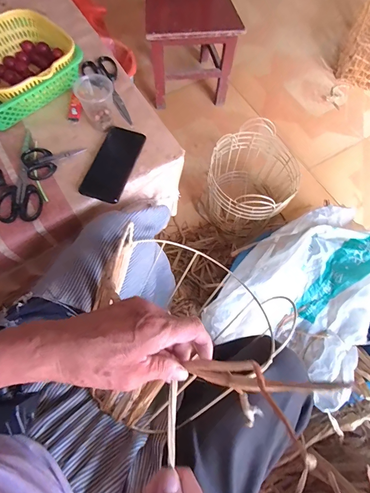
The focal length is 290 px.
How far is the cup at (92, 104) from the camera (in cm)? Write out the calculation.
Endpoints: (83, 75), (112, 125)
Actual size ~ 11.1 cm
Apparent size = sqrt((112 - 83)**2 + (125 - 75)**2) = 58 px
Distance from the camera = focal length * actual size / apparent size = 290 * 11.1 / 58 = 55.5 cm
